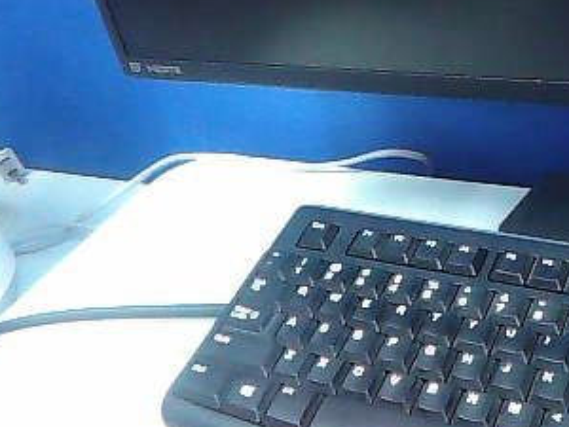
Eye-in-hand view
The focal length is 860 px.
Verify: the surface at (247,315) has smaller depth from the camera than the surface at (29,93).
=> yes
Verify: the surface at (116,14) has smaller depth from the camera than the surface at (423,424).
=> no
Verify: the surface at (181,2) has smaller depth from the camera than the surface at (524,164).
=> yes
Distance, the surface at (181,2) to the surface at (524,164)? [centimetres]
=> 24.4 centimeters
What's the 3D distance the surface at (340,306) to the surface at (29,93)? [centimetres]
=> 42.9 centimeters
